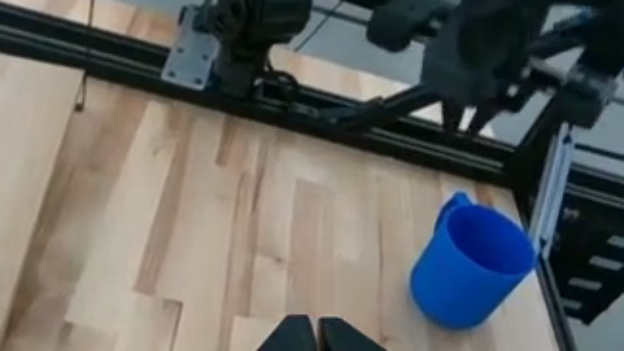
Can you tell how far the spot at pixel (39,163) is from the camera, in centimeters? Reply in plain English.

The spot at pixel (39,163) lies at roughly 51.3 centimeters from the camera.

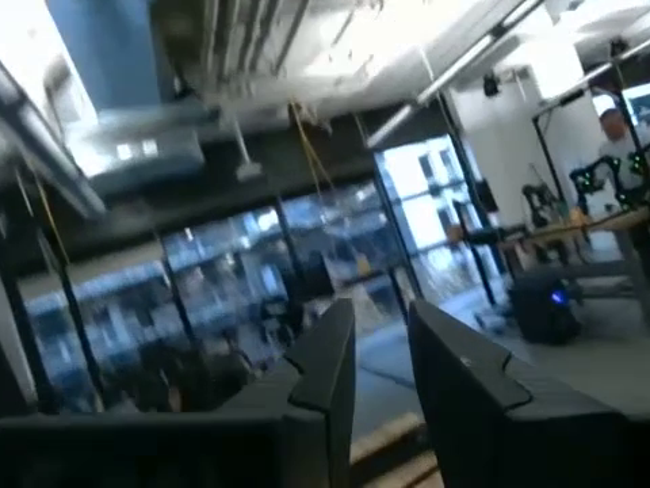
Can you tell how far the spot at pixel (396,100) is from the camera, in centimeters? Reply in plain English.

The spot at pixel (396,100) lies at roughly 475.5 centimeters from the camera.

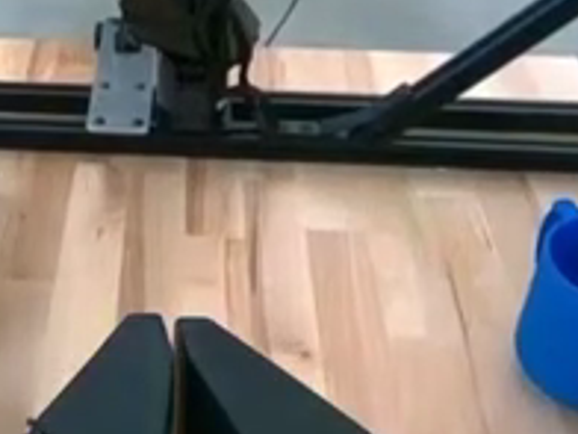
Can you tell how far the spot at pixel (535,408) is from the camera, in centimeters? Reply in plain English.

The spot at pixel (535,408) lies at roughly 61.5 centimeters from the camera.

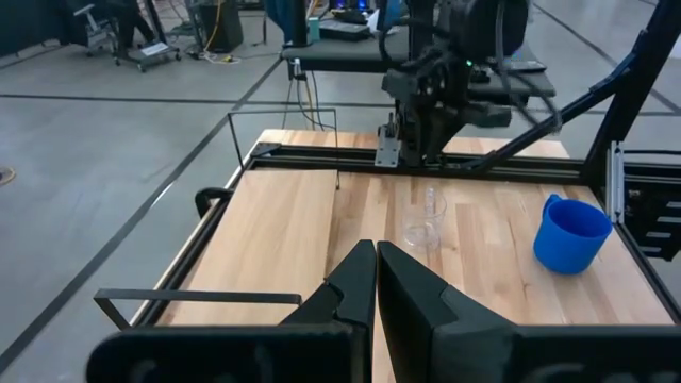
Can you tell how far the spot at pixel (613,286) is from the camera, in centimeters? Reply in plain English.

The spot at pixel (613,286) lies at roughly 51.7 centimeters from the camera.

